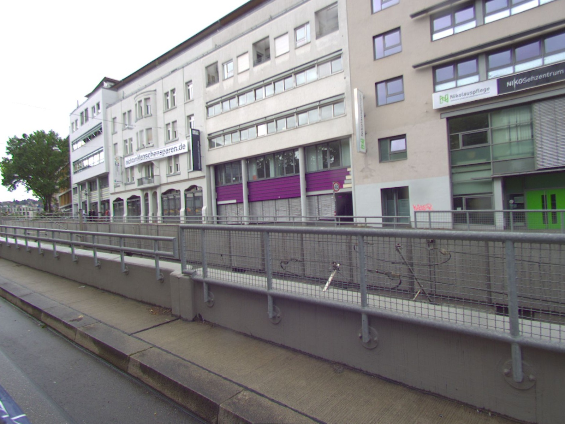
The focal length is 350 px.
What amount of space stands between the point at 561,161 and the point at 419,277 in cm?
1318

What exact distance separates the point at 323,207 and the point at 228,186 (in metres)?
10.7

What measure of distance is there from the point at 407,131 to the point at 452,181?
3985 mm

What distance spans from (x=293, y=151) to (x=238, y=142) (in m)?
5.56

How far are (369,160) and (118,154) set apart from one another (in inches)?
1378

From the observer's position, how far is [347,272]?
39.2 ft

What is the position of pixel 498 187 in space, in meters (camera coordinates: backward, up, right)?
(-19.86, 1.33, 11.88)

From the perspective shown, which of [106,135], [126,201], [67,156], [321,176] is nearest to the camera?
[321,176]

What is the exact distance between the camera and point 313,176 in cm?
2751

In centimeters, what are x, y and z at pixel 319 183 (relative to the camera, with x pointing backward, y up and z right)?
(-2716, 214, 279)

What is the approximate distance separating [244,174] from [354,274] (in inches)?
832

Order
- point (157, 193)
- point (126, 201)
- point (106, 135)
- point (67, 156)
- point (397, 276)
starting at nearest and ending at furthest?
point (397, 276) < point (157, 193) < point (126, 201) < point (106, 135) < point (67, 156)

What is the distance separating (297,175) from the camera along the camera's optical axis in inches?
1128

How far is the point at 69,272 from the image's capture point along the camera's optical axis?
6781mm

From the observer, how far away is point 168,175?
38652mm

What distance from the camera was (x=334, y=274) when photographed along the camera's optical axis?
40.4 ft

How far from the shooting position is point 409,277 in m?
10.7

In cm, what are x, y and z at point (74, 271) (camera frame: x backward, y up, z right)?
(-661, -111, -399)

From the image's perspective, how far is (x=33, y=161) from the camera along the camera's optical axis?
6813cm

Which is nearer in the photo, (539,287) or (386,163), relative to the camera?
(539,287)

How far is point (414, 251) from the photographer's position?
10597mm

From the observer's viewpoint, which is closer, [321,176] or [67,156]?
[321,176]

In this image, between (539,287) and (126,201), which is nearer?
(539,287)
